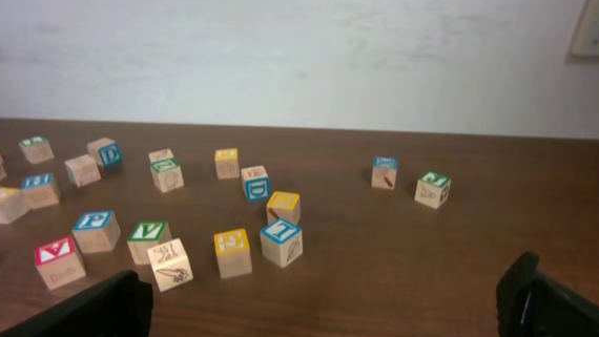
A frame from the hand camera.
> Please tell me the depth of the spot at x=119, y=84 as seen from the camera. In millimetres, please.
~658 mm
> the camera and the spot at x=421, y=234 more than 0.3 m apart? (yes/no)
yes
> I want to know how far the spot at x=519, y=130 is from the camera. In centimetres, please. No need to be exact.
~60 cm
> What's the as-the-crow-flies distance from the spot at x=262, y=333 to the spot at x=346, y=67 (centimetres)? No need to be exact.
~45 cm
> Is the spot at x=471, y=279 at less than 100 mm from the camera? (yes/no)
no
